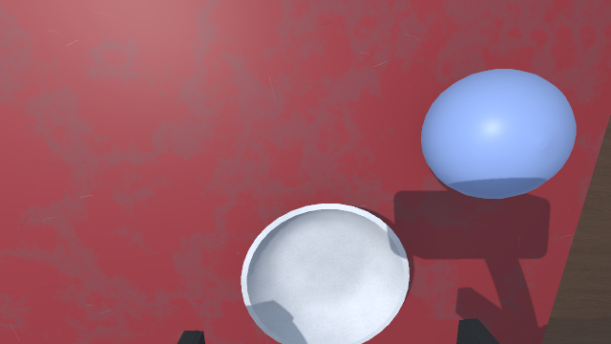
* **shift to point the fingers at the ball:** 2 inches to the right; 3 inches up.
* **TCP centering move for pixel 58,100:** 5 inches to the left; 4 inches up.
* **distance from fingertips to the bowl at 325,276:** 2 inches.
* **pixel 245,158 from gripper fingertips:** 4 inches.
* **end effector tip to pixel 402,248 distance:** 2 inches.
